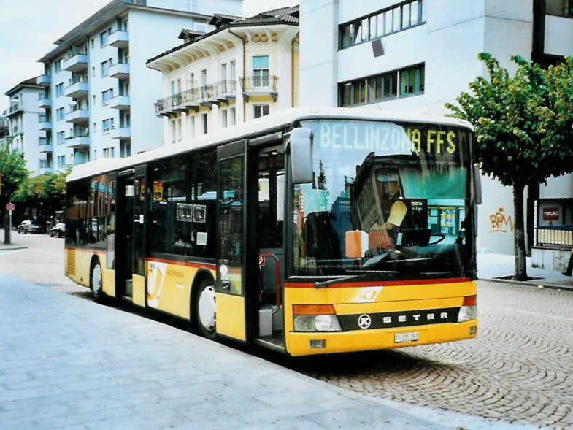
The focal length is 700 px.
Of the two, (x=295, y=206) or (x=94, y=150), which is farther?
(x=94, y=150)

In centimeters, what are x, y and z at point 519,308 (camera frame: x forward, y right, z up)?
(1372, 456, -183)

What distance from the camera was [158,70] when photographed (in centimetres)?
5523

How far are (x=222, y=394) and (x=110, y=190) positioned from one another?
8317 millimetres

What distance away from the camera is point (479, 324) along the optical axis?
1128cm

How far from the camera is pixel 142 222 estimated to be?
38.9 feet

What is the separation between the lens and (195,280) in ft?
32.1

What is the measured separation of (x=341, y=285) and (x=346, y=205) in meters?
0.81

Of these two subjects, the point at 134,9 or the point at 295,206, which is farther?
the point at 134,9

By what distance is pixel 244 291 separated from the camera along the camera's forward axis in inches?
322

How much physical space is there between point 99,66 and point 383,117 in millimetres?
64102

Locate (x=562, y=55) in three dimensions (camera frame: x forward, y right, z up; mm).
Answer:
(29801, 11731, 6767)

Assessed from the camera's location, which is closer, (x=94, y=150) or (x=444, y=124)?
(x=444, y=124)

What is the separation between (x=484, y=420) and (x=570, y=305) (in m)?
9.55

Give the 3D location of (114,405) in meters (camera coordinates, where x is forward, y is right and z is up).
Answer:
(5.82, -1.44, -1.60)

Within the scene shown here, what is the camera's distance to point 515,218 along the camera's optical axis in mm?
19879

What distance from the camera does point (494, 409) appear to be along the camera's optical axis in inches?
244

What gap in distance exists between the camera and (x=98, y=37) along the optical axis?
6718cm

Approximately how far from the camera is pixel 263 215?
28.2 feet

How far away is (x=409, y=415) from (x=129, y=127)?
58.4m

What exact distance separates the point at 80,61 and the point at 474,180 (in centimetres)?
6769

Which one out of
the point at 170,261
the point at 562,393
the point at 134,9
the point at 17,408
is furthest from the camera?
the point at 134,9

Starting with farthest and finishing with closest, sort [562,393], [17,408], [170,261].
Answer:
[170,261] > [562,393] > [17,408]
